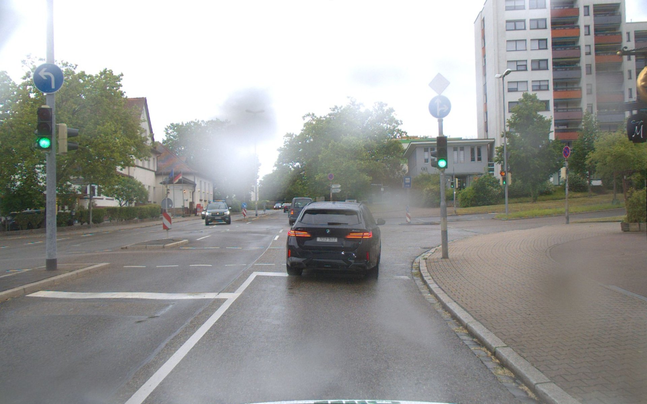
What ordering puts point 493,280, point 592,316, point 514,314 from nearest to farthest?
point 592,316 → point 514,314 → point 493,280

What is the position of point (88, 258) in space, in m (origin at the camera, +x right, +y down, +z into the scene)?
(-6.32, 1.48, 14.30)

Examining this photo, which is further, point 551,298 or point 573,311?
point 551,298

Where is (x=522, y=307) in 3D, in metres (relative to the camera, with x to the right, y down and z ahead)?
(2.64, 1.41, 7.43)

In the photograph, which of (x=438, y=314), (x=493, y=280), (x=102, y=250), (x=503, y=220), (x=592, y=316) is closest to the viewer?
(x=592, y=316)

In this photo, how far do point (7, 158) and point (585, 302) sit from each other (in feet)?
112

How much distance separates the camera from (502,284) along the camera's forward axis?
9341 millimetres

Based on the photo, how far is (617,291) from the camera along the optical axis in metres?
8.18

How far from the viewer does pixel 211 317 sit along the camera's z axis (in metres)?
7.03

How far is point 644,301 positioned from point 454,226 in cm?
2469

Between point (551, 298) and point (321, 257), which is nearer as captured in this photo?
point (551, 298)

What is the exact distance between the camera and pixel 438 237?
2295cm

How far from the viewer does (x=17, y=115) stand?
3293 centimetres

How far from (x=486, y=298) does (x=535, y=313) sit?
55.3 inches

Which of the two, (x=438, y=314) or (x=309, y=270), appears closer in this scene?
(x=438, y=314)

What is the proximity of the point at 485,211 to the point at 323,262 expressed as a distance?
42430mm

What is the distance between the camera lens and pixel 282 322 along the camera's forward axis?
32.5ft

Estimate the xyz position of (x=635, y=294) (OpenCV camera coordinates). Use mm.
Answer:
(4383, 1309, 7783)

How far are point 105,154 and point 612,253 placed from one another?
30.6 meters

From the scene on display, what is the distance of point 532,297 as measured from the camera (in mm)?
8080

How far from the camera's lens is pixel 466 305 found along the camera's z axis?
777 centimetres

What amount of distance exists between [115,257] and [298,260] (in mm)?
6484

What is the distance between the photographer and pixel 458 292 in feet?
28.8
